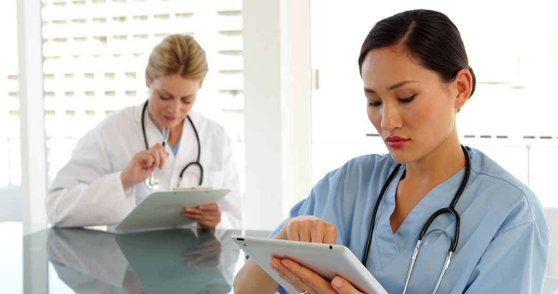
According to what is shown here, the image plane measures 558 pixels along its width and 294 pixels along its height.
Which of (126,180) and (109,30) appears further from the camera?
(109,30)

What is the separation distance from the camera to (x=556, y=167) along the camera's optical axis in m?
2.85

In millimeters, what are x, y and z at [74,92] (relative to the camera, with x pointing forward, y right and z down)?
(3732, -1328, -353)

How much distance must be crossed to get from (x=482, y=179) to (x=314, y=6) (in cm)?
217

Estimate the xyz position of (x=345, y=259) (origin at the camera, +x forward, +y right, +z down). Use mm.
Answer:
(925, 107, 181)

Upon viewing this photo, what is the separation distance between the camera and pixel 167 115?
2.33 meters

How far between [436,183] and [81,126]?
3.06 metres

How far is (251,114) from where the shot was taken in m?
3.11

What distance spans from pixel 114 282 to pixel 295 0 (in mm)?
2079

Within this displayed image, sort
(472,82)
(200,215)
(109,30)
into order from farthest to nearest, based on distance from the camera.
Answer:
(109,30), (200,215), (472,82)

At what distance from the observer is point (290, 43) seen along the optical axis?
314 centimetres

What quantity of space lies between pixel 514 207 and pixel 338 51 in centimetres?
219

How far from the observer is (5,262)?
1.67 meters

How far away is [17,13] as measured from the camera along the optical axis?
360cm

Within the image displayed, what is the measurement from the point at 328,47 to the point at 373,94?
204 centimetres

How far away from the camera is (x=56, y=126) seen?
12.5ft

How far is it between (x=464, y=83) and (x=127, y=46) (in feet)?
9.10

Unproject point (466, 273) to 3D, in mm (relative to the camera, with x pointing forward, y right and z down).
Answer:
(1062, 346, 233)

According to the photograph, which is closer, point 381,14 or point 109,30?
point 381,14

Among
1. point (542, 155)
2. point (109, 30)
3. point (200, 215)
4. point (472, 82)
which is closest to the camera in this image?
point (472, 82)

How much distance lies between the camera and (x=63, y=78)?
3.73 metres

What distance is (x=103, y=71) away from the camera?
11.9 ft

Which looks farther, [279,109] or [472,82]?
[279,109]
